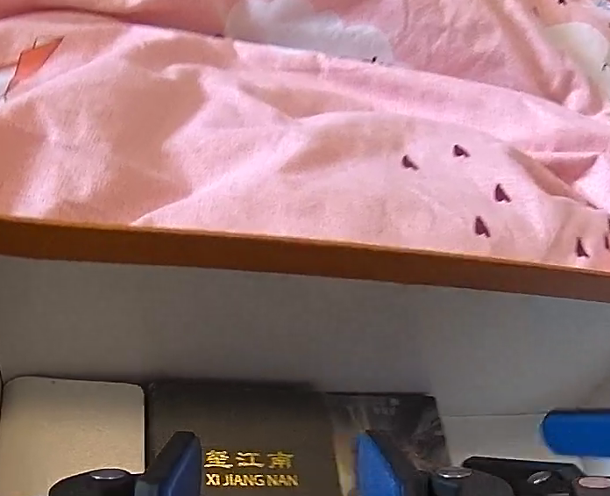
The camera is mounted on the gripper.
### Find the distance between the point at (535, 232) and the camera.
about 37.7 centimetres

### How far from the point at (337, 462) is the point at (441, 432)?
about 6.0 centimetres

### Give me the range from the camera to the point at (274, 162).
about 35.2 centimetres

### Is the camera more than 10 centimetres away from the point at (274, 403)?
yes

